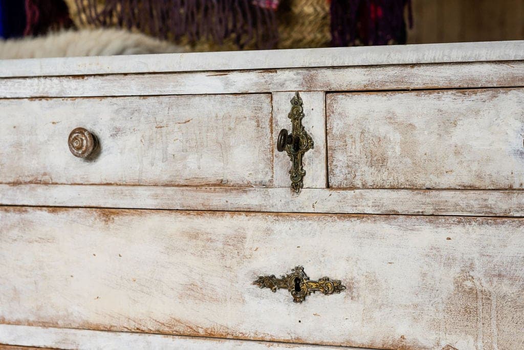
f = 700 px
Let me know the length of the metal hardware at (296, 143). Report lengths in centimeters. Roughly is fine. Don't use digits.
Eleven centimetres

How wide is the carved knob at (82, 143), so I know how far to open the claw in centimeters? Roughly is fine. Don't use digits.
Four centimetres

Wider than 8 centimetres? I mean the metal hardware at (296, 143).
No

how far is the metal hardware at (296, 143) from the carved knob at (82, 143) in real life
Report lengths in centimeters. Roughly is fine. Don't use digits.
Twenty-six centimetres

